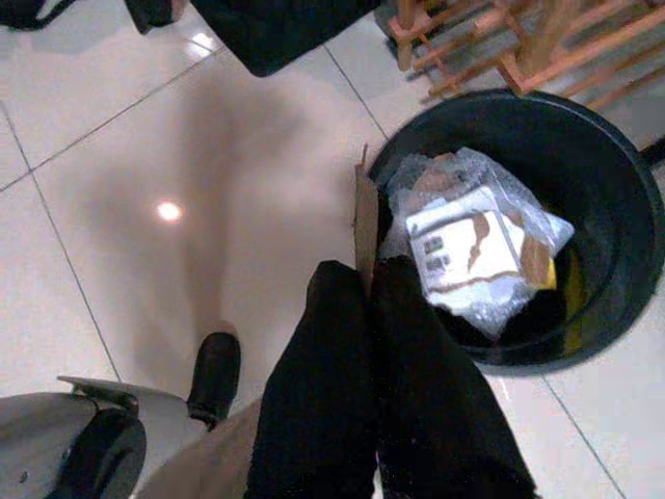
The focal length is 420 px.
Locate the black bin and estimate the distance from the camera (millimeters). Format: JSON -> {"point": [612, 260], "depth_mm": 428}
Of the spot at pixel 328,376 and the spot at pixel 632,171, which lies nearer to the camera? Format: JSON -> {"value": "spot at pixel 328,376"}
